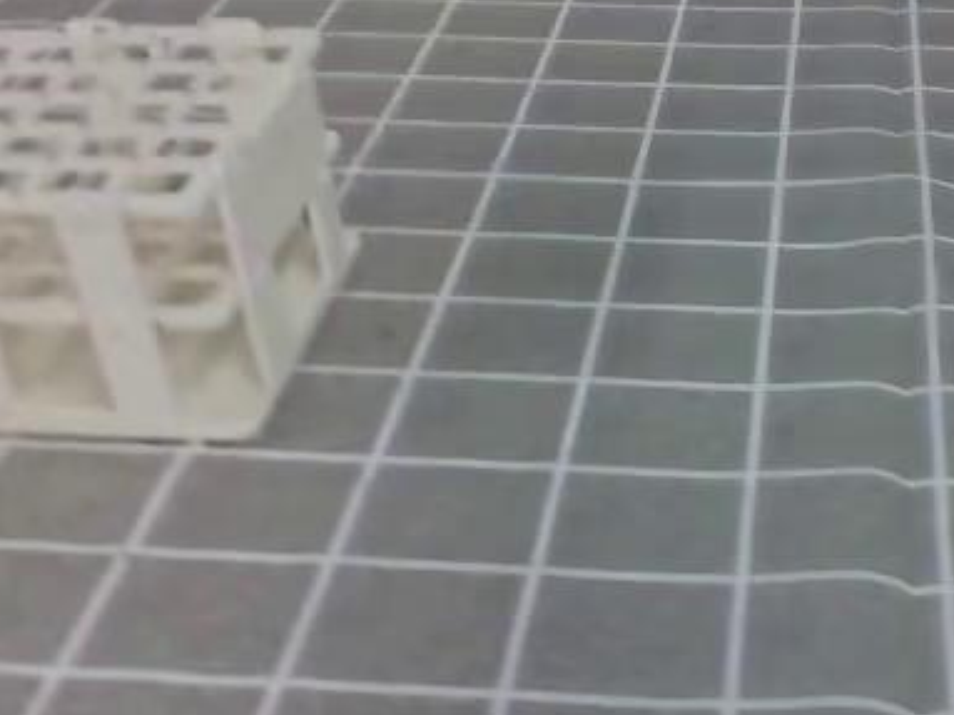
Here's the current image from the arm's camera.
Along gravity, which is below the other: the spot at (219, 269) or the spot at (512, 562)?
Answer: the spot at (512, 562)
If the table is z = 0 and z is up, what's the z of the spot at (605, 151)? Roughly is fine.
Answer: 0 cm
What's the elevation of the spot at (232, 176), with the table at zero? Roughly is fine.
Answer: 6 cm
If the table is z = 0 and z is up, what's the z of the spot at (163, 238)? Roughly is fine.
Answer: 6 cm
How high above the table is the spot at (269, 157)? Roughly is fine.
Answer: 6 cm
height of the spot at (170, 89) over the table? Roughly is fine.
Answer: 6 cm
